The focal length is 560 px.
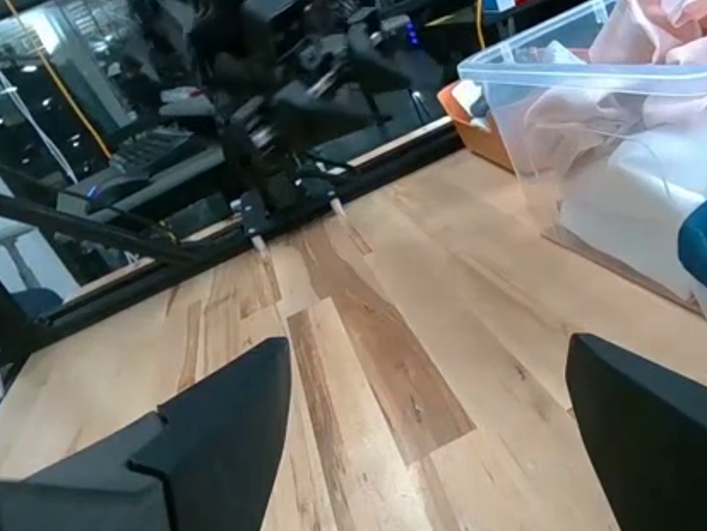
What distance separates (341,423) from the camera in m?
0.35

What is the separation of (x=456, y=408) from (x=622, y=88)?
0.19 m

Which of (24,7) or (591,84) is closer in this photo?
(591,84)

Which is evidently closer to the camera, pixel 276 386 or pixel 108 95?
pixel 276 386

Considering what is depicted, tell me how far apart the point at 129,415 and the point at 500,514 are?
1.091 ft

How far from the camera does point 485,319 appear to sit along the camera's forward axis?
38.4 cm

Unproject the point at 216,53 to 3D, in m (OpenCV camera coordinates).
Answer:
(-0.128, -0.200, 0.530)

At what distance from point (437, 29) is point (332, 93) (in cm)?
254.0

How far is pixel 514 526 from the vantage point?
0.796 ft

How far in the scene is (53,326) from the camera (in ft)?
2.28

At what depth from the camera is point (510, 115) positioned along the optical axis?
1.285ft

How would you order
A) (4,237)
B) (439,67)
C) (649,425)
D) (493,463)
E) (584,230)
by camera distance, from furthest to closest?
(439,67), (4,237), (584,230), (493,463), (649,425)

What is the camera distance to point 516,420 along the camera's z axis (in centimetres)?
29.4

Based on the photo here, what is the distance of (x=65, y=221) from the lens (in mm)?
651

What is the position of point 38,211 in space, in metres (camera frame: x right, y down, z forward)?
(-0.351, -0.060, 0.639)

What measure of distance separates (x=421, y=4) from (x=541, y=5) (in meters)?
1.29

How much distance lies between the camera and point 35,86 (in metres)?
3.32

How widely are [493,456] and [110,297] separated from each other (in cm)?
56.5

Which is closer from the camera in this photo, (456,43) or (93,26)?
(456,43)

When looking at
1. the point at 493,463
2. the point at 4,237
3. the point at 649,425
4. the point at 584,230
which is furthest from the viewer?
the point at 4,237

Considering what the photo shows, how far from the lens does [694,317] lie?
0.996 feet

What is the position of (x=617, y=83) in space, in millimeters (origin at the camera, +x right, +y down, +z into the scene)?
(130, -90, 264)

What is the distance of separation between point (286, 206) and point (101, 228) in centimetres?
21.7
